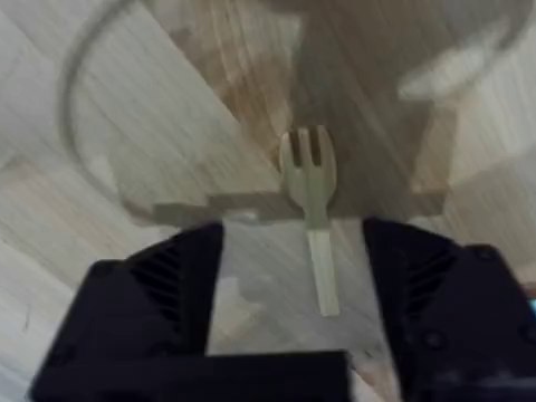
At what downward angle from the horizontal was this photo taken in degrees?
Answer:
59
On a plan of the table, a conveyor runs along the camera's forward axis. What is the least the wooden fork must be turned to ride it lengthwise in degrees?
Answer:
18
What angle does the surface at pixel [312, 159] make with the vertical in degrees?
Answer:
84
